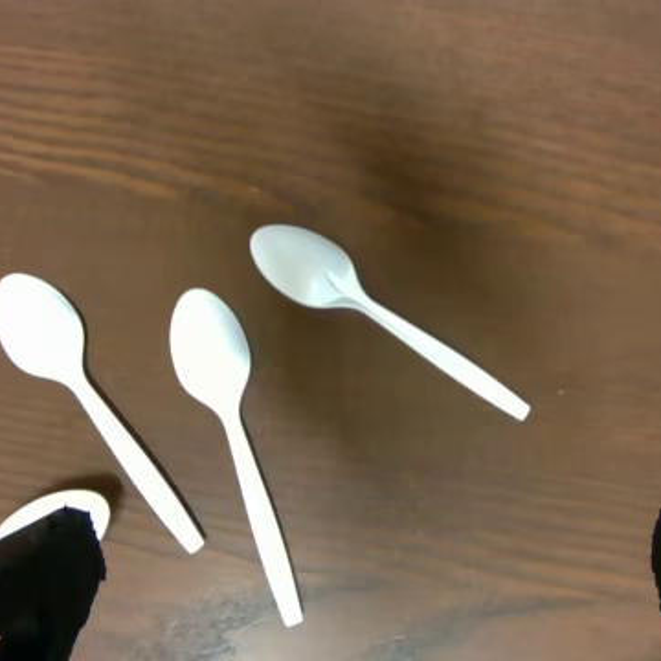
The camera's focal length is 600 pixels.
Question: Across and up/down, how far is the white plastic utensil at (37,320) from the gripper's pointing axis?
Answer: 16.6 cm left, then 5.3 cm down.

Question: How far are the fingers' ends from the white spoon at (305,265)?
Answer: 22.8 cm.

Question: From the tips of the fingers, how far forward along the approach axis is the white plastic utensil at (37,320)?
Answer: 19.8 cm.

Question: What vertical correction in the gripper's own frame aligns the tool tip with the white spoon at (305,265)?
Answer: 3.3 cm down.

